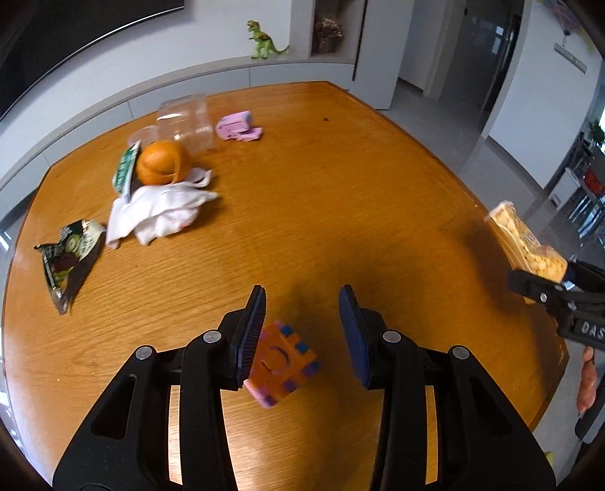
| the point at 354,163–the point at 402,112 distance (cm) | 163.9 |
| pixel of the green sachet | 124,174 |
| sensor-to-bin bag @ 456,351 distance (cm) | Can't see any bin bag. |
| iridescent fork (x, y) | No iridescent fork in this image. |
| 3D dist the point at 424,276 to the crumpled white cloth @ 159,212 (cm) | 24.2 |
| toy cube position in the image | 281,364 |
